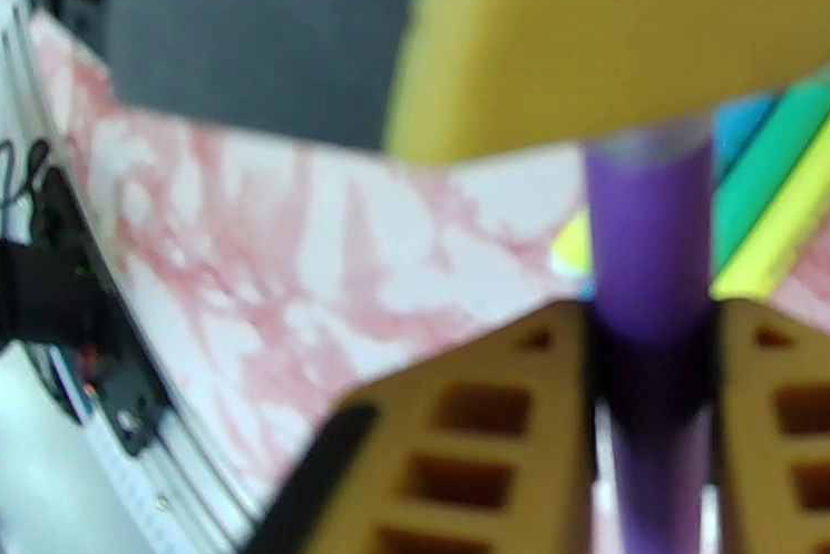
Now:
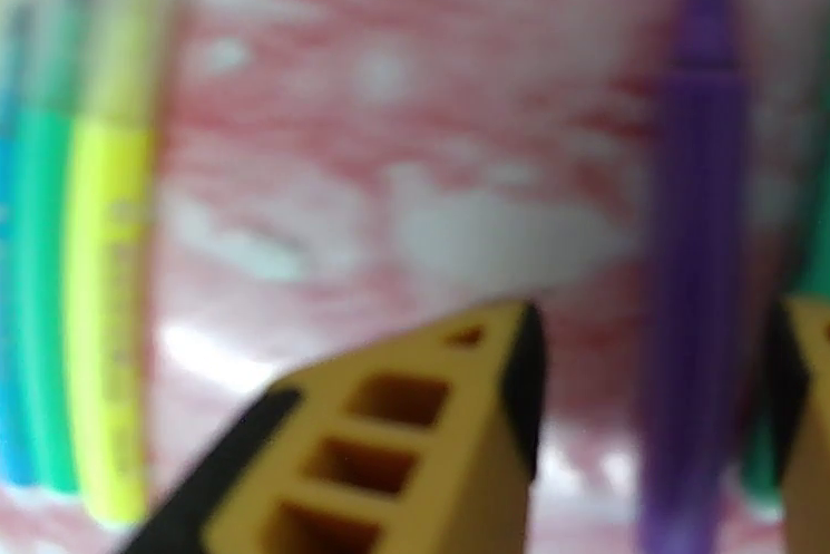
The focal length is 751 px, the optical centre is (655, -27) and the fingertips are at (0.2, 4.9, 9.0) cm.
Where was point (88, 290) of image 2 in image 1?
[809, 200]
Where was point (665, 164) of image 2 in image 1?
out of view
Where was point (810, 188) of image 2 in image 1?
out of view
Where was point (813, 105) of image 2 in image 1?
out of view
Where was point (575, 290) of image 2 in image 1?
out of view
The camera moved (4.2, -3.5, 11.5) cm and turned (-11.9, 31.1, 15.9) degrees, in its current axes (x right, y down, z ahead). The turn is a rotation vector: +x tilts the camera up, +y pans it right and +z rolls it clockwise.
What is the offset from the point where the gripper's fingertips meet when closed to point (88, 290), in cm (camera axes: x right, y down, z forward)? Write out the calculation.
Same point in image 1: (809, 200)
Lens distortion: too large to triangulate
Depth by eye ≈ 9.1 cm
Right of the camera ≈ -10.1 cm
Down from the camera ≈ 5.6 cm
From the fingertips = (right, down, depth) - fingertips = (-10.1, 5.6, 9.1) - (0.2, 4.9, 9.0) = (-10.3, 0.7, 0.1) cm
Would the fingertips close on that exact spot? no
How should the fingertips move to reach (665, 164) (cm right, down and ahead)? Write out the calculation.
Same point in image 1: out of view, so can't triangulate
Depth by eye ≈ 11.2 cm
Right of the camera = (x - centre x) · depth / focal length = (665 - 655) · 11.2 / 751 = 0.1 cm
Down from the camera = (y - centre y) · depth / focal length = (164 - (-27)) · 11.2 / 751 = 2.8 cm
From the fingertips = (right, down, depth) - fingertips = (0.1, 2.8, 11.2) - (0.2, 4.9, 9.0) = (-0.1, -2.1, 2.2) cm
Would the fingertips close on that exact spot? no
